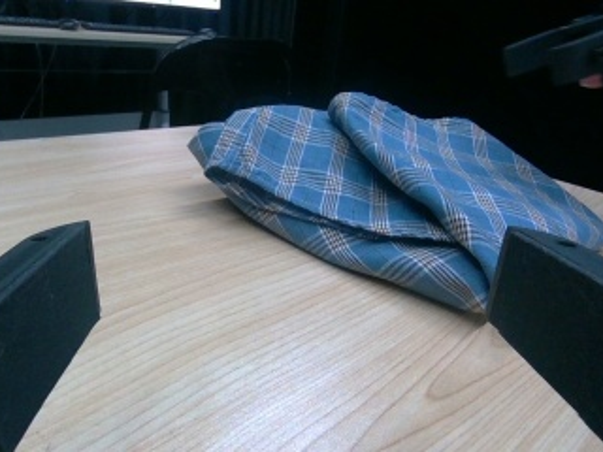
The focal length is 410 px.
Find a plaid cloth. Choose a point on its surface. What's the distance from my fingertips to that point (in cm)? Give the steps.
Where the fingertips would meet: pixel (289, 253), depth ≈ 11.4 cm
Plaid cloth: pixel (291, 159), depth ≈ 30.2 cm
Ahead = object depth - fingertip depth = 30.2 - 11.4 = 18.8 cm
Right of the fingertips ≈ 1.7 cm
Down from the fingertips ≈ -5.7 cm
Total distance = sqrt(ahead^2 + right^2 + down^2) = sqrt(18.8^2 + 1.7^2 + (-5.7)^2) = 19.7 cm
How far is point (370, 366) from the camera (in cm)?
18.5
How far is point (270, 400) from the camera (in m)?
0.164
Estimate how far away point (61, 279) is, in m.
0.077
